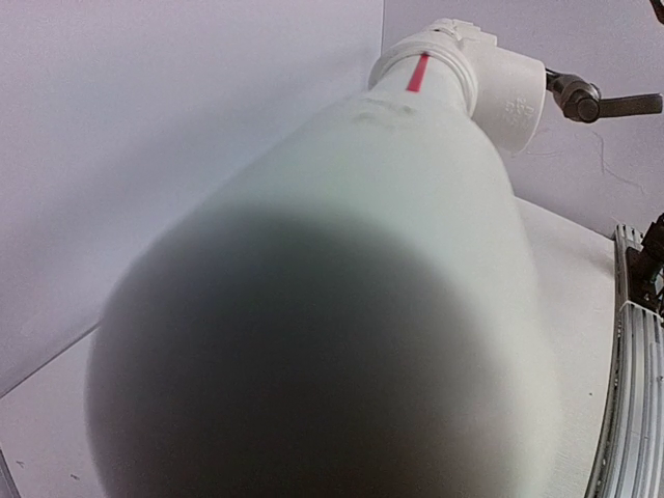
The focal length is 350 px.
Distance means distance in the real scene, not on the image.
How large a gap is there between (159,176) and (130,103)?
0.428 feet

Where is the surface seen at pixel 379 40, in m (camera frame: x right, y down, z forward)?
(0.157, -0.554, 0.857)

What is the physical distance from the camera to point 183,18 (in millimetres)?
423

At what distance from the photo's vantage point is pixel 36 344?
40.7 centimetres

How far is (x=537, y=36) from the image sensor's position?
61.5cm

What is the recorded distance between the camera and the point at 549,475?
304 millimetres

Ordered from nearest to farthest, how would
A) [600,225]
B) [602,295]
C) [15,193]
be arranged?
[15,193], [602,295], [600,225]

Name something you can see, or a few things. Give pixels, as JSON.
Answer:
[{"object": "pipe", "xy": [342, 291]}]

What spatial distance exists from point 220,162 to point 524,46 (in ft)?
2.394

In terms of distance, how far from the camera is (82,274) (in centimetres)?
45.1

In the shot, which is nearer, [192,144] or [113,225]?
[113,225]

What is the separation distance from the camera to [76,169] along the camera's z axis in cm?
39.1

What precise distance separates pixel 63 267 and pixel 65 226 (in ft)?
0.206

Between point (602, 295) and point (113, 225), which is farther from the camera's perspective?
point (602, 295)

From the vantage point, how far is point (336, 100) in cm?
81.3

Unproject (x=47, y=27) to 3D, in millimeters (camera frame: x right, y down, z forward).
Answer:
(-327, -256, 277)

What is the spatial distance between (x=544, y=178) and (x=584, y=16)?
42.4 cm

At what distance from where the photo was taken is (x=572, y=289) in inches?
21.66
